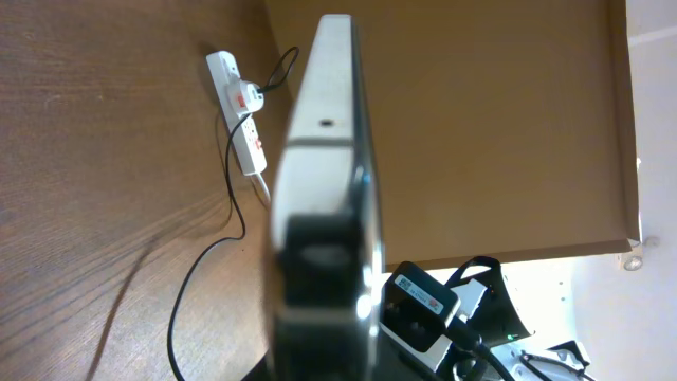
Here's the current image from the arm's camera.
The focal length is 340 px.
Query: What is the depth value of the spot at pixel <51, 146>?
(A) 18.2 cm
(B) 28.1 cm
Result: (B) 28.1 cm
Query: Range to the spot at pixel <519, 130>?
(A) 77.8 cm
(B) 50.4 cm
(C) 185.3 cm
(D) 120.1 cm
Result: (A) 77.8 cm
Query: I need to know: is the spot at pixel <475, 212> over 100 cm from the camera?
(A) No
(B) Yes
Result: (A) No
